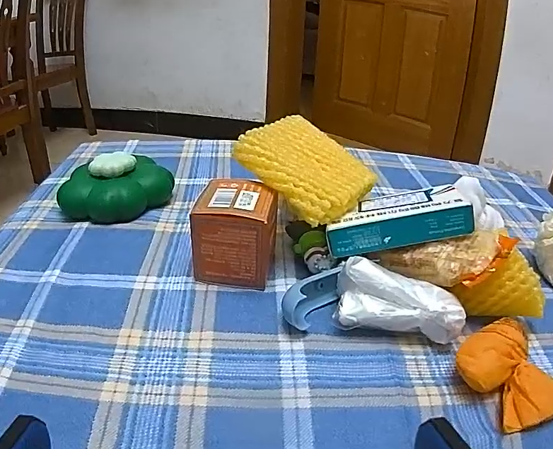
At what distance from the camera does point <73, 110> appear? about 2244 mm
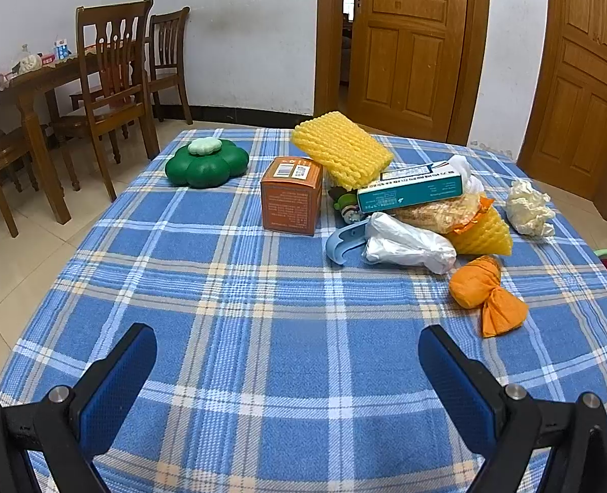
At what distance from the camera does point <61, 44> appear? about 901 mm
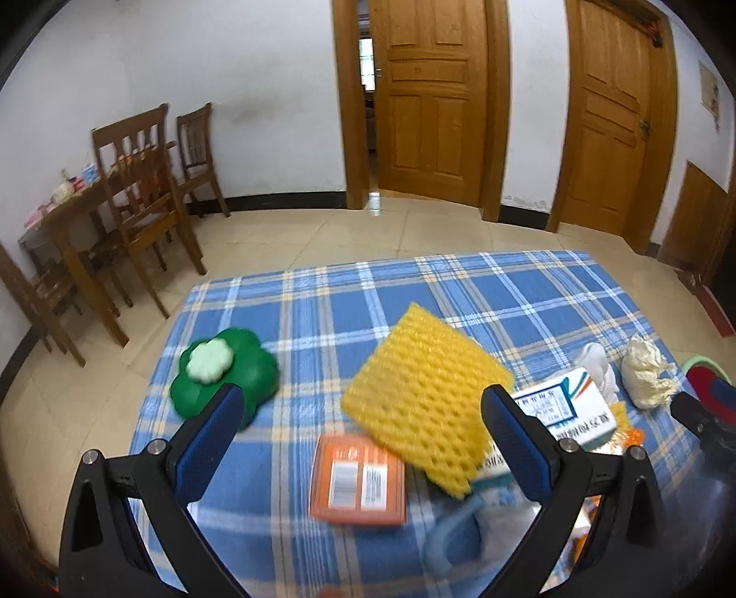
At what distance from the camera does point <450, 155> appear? about 1658 mm
